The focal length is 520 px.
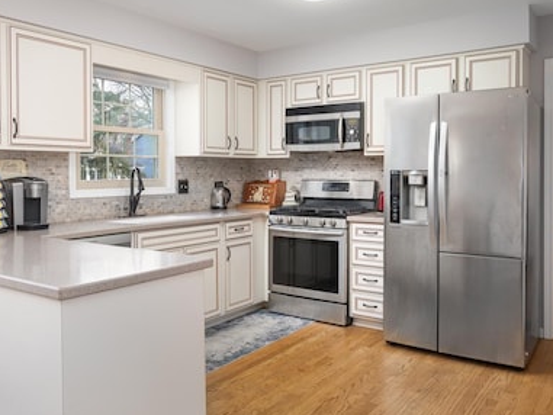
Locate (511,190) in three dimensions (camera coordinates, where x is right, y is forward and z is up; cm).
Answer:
(141, 314, 10)

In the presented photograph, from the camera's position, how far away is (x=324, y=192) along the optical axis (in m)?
4.71

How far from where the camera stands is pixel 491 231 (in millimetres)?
3223

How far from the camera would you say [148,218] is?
3.80m

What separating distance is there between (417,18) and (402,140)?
38.1 inches

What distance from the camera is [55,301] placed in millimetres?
1525

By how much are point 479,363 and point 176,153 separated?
278 centimetres

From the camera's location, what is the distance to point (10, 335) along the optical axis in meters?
1.68

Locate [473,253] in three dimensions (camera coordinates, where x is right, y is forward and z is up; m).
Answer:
(1.24, 3.29, -0.28)

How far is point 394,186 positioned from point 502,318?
3.46ft

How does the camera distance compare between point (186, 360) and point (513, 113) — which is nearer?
point (186, 360)

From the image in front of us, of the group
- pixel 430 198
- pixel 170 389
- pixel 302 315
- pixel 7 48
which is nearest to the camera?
pixel 170 389

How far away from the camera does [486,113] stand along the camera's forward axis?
317cm

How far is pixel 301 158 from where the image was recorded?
4.92 meters

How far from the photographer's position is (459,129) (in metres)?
3.26

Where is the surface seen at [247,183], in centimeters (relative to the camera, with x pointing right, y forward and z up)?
(-29, 512, 24)

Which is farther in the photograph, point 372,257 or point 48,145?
point 372,257

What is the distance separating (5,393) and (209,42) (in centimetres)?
323

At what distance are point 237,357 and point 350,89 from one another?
230 cm

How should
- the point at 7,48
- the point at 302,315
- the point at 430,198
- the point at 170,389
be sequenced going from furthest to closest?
the point at 302,315, the point at 430,198, the point at 7,48, the point at 170,389

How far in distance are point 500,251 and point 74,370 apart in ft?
8.47

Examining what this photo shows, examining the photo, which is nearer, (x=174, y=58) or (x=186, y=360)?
(x=186, y=360)

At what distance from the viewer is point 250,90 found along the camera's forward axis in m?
4.74
